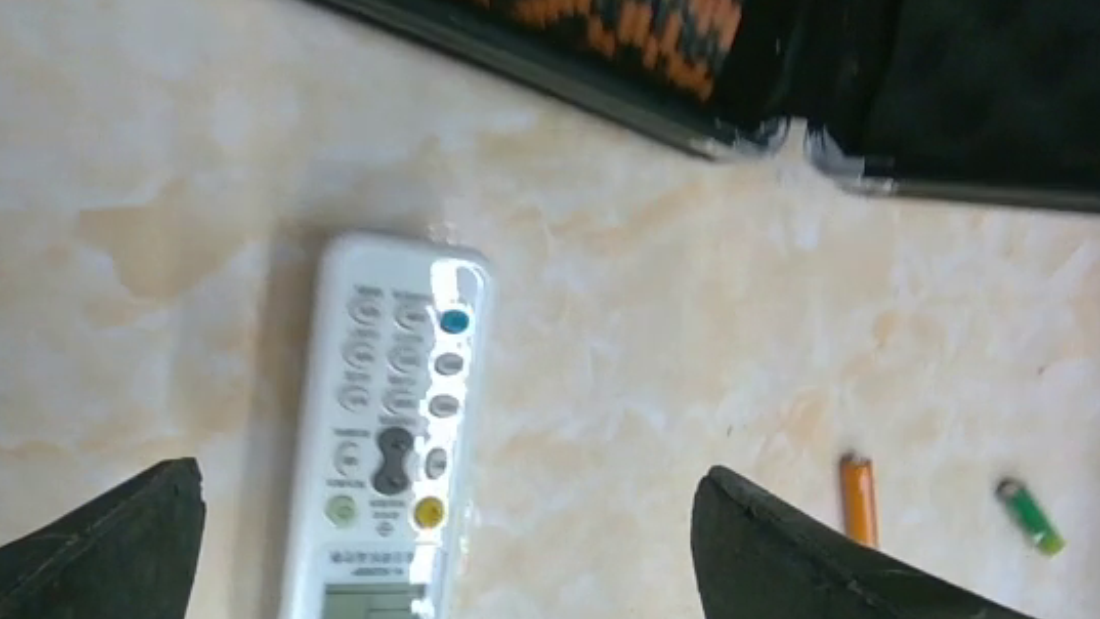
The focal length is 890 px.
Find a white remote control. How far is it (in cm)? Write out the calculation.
Position in the image: (402, 292)
Edges: (296, 468), (466, 489)
Span in pixels = sqrt((466 - 296)^2 + (489 - 468)^2) = 171 px
Actual span ≈ 4.8 cm
Distance from the camera = focal length * actual span / span in pixels = 890 * 4.8 / 171 = 25.0 cm
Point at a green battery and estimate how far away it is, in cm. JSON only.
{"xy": [1023, 509], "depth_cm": 36.9}
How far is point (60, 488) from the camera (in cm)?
22.7
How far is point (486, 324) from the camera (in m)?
0.24
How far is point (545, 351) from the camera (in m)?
0.28
